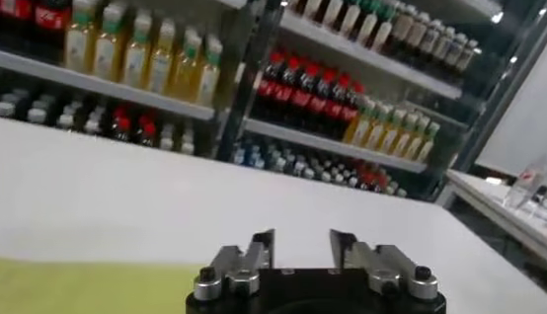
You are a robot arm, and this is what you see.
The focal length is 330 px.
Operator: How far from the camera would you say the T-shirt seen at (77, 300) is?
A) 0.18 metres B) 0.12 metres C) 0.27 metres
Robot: C) 0.27 metres
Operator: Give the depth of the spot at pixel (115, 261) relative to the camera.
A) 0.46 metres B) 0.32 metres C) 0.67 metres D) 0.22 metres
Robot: B) 0.32 metres
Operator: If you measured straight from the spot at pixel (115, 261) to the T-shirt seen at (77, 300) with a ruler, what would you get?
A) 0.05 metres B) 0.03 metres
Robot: A) 0.05 metres
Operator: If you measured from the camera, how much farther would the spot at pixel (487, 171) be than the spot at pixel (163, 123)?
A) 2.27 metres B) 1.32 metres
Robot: B) 1.32 metres
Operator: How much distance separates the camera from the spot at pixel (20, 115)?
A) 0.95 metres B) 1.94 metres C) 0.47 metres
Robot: A) 0.95 metres
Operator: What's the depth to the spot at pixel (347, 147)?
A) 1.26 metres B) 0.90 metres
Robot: A) 1.26 metres
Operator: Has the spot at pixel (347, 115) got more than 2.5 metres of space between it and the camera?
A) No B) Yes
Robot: A) No
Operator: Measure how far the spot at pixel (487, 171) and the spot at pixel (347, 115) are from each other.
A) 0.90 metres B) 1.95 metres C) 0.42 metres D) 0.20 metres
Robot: B) 1.95 metres
